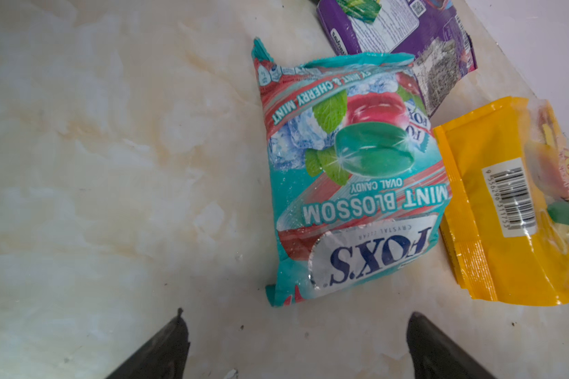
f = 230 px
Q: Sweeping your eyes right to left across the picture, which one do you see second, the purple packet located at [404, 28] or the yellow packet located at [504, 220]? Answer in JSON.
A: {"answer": "the purple packet"}
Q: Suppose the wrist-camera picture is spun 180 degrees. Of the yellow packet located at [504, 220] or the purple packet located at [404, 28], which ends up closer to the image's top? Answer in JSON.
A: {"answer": "the yellow packet"}
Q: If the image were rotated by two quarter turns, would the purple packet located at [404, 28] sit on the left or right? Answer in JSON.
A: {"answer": "left"}
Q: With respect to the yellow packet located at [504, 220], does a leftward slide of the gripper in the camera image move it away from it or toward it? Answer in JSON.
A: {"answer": "away from it"}
